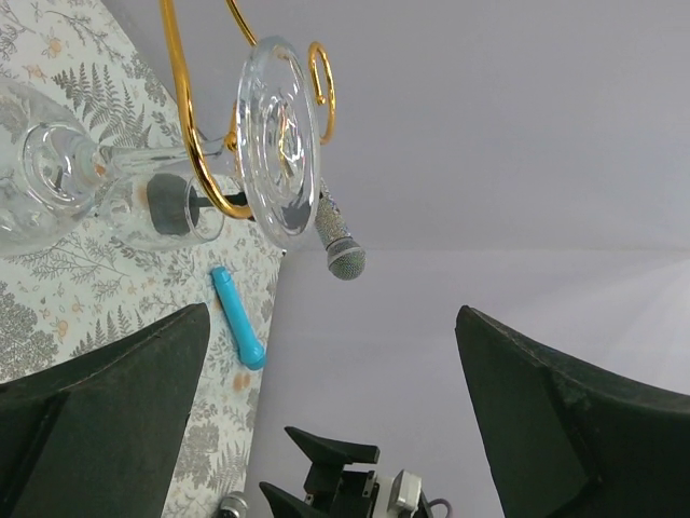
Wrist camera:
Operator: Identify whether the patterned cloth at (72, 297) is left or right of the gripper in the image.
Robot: Left.
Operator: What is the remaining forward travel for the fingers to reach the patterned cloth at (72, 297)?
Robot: It's 18.6 centimetres.
